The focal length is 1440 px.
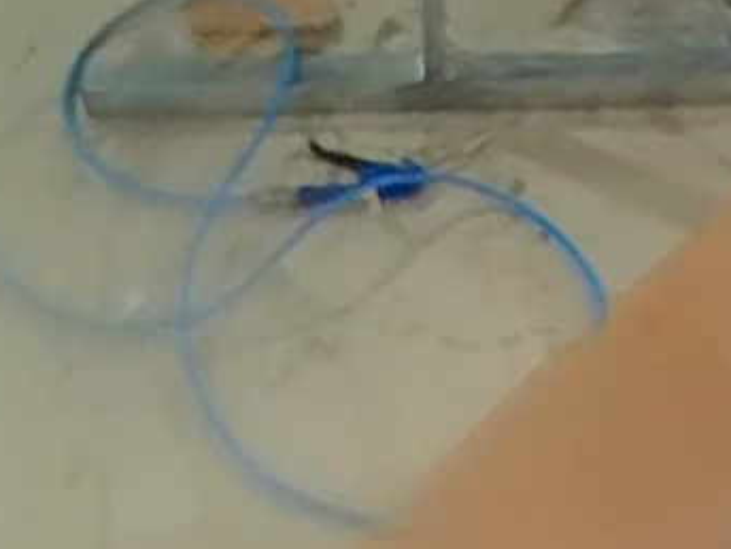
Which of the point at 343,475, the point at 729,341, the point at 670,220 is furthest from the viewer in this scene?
the point at 670,220

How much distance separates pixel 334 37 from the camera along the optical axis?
1.713 meters

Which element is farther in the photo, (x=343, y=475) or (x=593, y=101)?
(x=593, y=101)

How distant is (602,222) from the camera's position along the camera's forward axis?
5.083 feet

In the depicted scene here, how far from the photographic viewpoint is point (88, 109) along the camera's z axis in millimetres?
1572

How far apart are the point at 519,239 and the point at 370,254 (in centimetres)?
16.1

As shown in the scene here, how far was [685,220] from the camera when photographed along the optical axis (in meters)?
1.585

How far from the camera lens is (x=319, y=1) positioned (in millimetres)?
1726

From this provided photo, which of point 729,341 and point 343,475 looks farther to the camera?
point 343,475

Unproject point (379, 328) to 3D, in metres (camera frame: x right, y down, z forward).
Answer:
(0.015, 0.058, 1.516)

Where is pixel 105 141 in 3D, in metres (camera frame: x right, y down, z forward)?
(-0.280, -0.143, 1.580)

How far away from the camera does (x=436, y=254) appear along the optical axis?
1535 mm

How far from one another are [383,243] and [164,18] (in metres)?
0.371

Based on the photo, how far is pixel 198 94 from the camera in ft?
5.329

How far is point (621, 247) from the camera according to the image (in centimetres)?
154.5

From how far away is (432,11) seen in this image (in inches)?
71.11

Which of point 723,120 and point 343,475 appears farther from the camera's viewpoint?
point 723,120

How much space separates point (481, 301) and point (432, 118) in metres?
0.214

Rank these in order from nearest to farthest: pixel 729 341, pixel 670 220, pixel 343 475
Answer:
pixel 729 341 → pixel 343 475 → pixel 670 220

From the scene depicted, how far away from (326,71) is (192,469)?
0.489 m

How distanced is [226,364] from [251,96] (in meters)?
0.302

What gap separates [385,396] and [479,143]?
1.008 ft

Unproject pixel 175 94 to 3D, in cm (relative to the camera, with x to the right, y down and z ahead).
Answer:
(-21.0, -19.9, 162.1)
